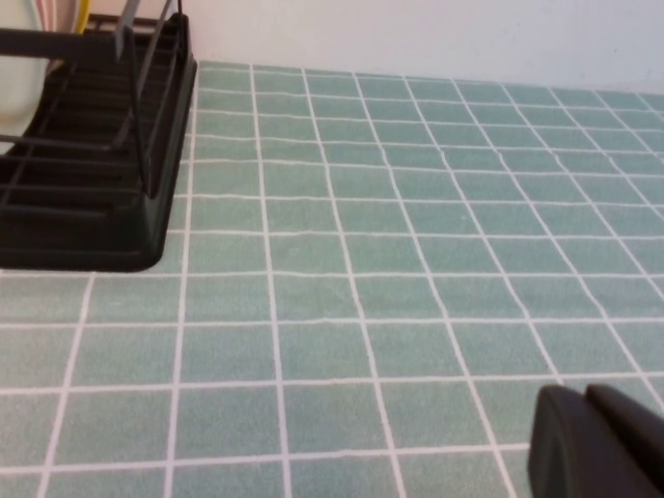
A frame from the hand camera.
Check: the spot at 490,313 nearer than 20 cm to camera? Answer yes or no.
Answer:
No.
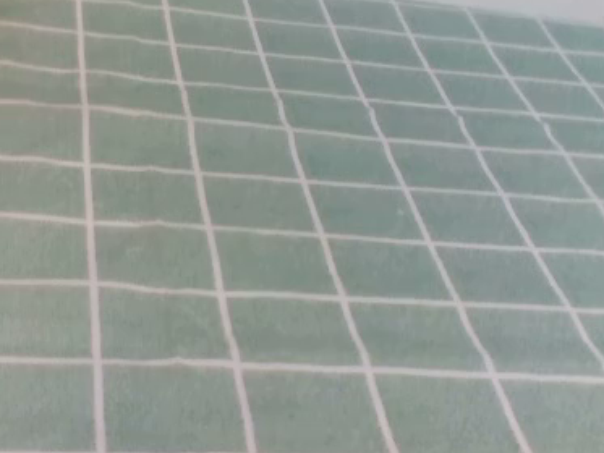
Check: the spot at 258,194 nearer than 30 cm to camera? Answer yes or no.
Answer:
No.
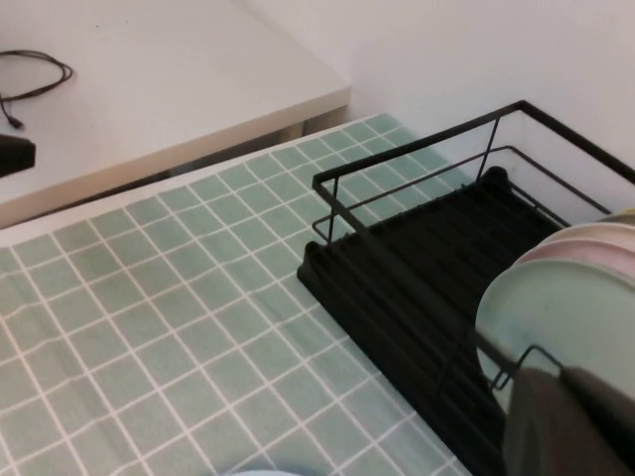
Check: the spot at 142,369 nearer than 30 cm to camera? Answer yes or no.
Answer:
No.
